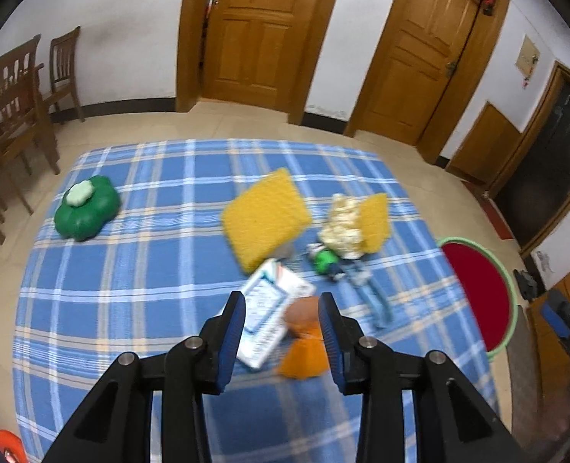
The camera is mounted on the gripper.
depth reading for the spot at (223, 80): 1.63 meters.
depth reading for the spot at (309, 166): 0.35 meters.
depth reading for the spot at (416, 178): 1.60 meters.
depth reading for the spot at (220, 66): 1.54 meters.
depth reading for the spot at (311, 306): 0.17 meters.
